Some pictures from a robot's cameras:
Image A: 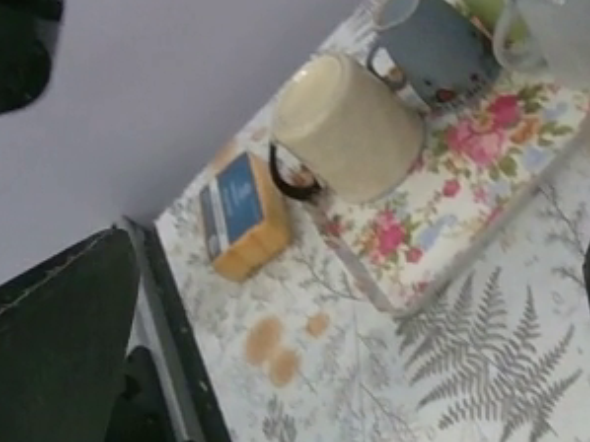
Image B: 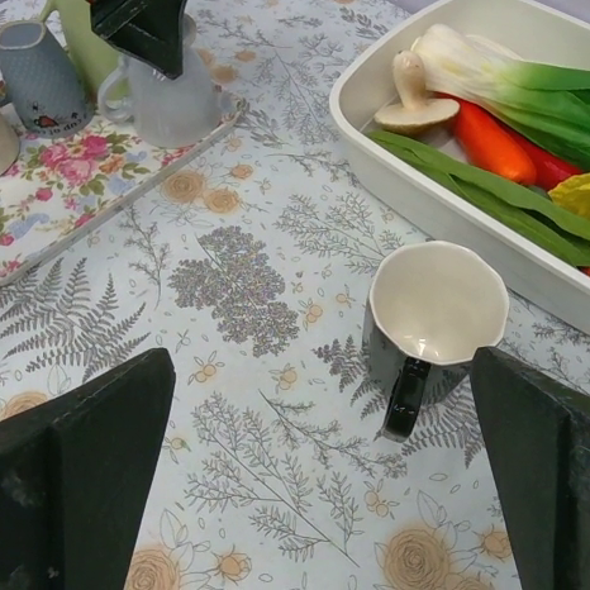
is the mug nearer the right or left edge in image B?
right
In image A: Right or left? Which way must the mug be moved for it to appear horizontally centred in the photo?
left
